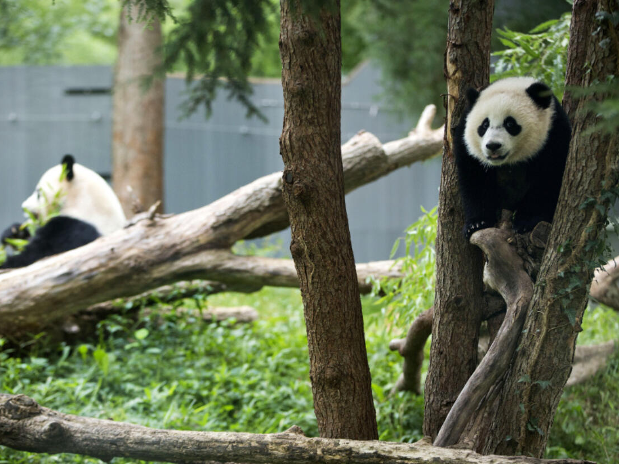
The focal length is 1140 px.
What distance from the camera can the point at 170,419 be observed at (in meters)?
6.72

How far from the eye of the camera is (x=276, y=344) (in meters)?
9.52

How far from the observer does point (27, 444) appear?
4354 millimetres

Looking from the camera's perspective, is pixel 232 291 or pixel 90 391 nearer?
pixel 90 391

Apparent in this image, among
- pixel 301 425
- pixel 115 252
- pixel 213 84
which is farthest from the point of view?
pixel 115 252

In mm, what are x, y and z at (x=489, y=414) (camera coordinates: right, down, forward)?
(717, 727, 4536)

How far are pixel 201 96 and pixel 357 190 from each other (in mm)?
13207

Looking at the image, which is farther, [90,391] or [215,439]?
[90,391]

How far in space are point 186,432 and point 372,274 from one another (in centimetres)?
522

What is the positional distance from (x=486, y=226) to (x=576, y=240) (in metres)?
1.12

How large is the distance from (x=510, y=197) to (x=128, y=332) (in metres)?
4.59

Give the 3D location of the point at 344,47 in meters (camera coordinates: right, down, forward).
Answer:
(0.79, -4.16, 25.75)

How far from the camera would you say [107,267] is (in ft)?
27.1

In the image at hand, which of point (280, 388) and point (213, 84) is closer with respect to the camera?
point (213, 84)

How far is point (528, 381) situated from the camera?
4.06 m

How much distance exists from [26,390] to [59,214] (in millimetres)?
3358

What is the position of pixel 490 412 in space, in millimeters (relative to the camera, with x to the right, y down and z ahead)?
(719, 718, 4536)

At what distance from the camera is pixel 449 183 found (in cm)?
512

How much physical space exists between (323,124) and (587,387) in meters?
3.66

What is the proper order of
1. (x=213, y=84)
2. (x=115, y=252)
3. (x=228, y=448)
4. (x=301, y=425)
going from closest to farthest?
(x=228, y=448) → (x=213, y=84) → (x=301, y=425) → (x=115, y=252)

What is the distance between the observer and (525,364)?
4099 mm

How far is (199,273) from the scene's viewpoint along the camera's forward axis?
8.66 metres

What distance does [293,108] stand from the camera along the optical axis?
452 cm
